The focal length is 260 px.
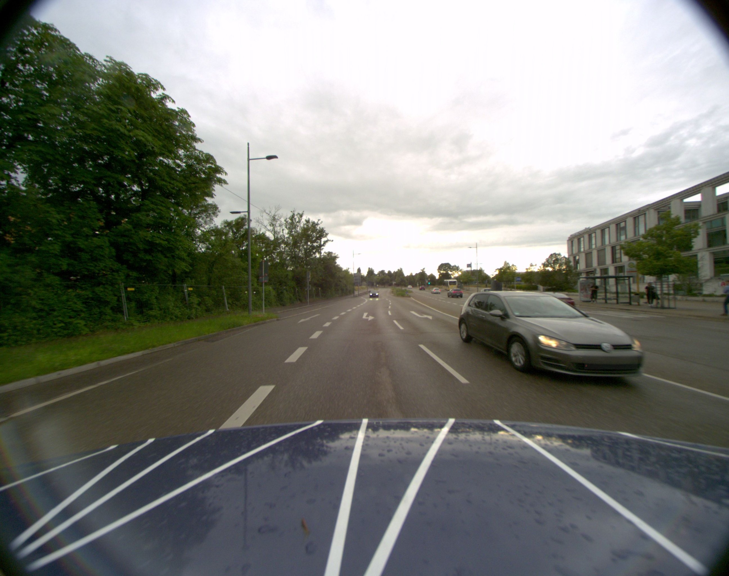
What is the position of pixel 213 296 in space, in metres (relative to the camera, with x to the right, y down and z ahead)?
(-10.53, 0.41, 17.73)

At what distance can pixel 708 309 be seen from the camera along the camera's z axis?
17.1 m

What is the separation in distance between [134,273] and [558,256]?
177 feet

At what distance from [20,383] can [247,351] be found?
13.5ft

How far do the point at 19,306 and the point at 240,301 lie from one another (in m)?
12.4

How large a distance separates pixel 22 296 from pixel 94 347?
4440 millimetres

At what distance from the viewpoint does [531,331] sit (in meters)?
5.33

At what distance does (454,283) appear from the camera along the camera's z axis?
74637mm

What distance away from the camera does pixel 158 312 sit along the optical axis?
518 inches

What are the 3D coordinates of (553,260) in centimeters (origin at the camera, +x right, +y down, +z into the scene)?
(3191, -514, 4346)

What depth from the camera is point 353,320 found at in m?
14.3

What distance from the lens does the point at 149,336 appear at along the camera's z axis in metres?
8.06

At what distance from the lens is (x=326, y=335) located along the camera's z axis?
9864mm

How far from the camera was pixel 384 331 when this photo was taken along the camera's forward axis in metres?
10.6

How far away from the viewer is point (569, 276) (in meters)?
43.8

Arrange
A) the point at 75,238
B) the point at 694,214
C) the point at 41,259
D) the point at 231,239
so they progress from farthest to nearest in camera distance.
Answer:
the point at 694,214
the point at 231,239
the point at 75,238
the point at 41,259

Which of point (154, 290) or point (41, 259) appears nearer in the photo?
point (41, 259)

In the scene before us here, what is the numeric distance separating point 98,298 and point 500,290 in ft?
202

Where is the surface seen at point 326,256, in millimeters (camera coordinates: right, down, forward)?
(-6979, -6004, 44955)

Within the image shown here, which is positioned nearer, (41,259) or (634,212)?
(41,259)

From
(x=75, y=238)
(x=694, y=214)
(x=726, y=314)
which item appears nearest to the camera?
(x=75, y=238)

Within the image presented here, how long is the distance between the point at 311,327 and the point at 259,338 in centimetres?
279

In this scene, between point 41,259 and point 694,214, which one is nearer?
point 41,259
